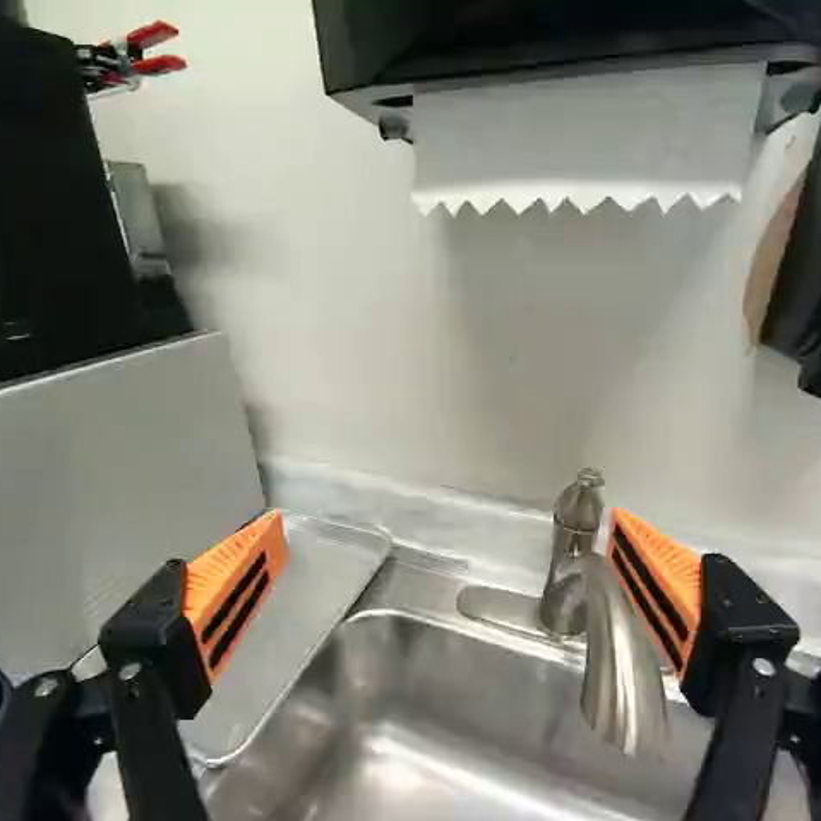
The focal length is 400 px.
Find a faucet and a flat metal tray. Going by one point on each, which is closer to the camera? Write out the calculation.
Faucet: pixel (623, 659), depth ≈ 24.0 cm
Flat metal tray: pixel (302, 621), depth ≈ 47.6 cm
Compare the depths: 24.0 < 47.6
Answer: faucet
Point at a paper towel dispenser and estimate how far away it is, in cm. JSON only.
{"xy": [599, 38], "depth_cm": 18.1}
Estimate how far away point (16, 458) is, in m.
0.327
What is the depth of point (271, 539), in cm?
16.7
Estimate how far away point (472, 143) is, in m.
0.236
